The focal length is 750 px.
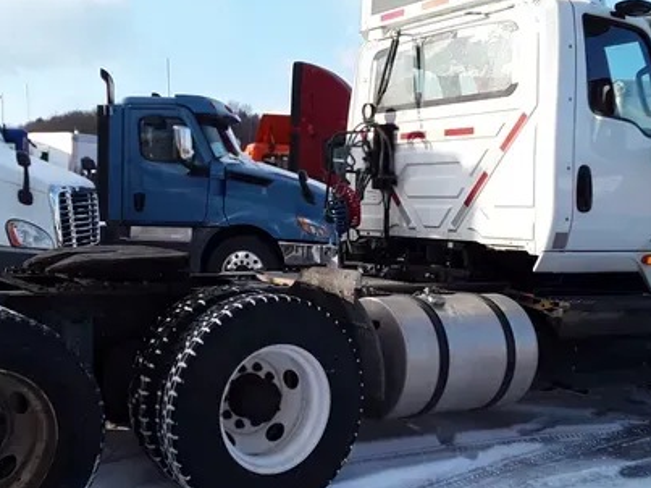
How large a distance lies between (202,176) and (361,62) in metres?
4.45

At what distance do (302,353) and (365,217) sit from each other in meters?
2.42

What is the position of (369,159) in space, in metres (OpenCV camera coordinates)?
(0.33, -0.65, 5.79)

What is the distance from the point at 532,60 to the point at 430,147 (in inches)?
38.7

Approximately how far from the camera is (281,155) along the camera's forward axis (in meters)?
15.6

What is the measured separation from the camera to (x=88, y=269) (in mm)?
3701

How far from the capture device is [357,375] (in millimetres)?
3925

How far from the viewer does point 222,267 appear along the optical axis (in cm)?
1015

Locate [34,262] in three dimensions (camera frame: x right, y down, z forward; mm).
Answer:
(-1592, 102, 4034)

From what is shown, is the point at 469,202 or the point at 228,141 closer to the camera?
the point at 469,202

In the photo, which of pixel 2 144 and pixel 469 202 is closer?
pixel 469 202

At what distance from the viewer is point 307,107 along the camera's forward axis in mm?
10518

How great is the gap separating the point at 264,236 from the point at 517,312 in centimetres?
591

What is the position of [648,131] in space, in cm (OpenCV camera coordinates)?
(217, -76, 519)

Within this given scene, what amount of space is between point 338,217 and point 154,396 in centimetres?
281

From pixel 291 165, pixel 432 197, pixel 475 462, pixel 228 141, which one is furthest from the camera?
pixel 228 141

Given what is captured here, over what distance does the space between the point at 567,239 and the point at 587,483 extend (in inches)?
58.4

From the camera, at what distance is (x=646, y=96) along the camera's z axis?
17.1 ft

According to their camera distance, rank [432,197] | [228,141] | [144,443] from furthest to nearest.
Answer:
1. [228,141]
2. [432,197]
3. [144,443]

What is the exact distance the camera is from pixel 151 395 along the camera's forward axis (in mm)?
3525

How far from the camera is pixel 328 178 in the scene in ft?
19.2

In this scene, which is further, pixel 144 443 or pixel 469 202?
pixel 469 202

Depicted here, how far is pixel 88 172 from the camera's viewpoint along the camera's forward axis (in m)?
12.3
